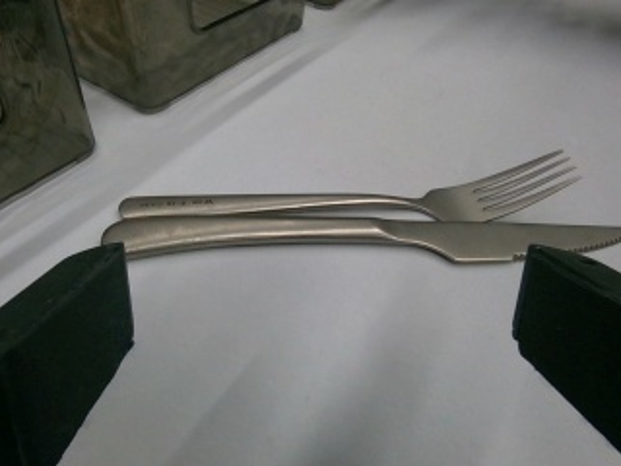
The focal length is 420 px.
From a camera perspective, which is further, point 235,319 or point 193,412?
point 235,319

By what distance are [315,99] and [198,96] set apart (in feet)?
0.220

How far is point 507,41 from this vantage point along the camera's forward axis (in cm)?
33.2

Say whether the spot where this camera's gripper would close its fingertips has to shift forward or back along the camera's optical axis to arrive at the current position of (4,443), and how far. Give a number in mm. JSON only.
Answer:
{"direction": "back", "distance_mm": 56}

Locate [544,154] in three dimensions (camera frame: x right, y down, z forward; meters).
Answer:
(0.128, -0.043, 0.238)

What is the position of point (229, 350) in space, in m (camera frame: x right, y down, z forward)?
(-0.027, 0.039, 0.138)

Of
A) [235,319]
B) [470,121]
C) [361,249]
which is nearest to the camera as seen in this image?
[235,319]

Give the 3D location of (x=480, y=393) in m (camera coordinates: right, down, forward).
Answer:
(0.055, 0.052, 0.140)

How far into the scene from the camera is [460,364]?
0.146 metres

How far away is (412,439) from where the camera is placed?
0.417 feet

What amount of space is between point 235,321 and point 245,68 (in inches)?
6.91

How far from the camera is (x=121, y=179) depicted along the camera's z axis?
0.185 metres

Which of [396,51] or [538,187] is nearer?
[538,187]

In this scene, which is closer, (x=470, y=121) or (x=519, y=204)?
(x=519, y=204)

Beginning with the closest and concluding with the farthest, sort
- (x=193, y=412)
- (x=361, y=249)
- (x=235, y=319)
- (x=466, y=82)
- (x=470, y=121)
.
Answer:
(x=193, y=412), (x=235, y=319), (x=361, y=249), (x=470, y=121), (x=466, y=82)

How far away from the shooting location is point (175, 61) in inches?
8.24

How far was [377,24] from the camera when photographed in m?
0.324

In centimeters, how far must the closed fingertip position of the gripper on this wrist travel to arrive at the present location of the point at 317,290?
4.7

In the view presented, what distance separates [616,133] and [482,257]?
6.14 inches

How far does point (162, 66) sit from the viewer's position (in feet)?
0.669

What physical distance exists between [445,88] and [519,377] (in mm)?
191

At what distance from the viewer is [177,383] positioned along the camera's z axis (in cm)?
12.9

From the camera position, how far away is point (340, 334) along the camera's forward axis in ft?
0.484

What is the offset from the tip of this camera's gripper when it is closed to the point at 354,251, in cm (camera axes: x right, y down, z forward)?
(1.5, 0.0, 5.9)

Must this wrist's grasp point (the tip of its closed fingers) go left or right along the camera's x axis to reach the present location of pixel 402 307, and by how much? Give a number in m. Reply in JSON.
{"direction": "right", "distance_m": 0.031}

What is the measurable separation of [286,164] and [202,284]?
79mm

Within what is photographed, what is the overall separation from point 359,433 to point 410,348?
0.116 ft
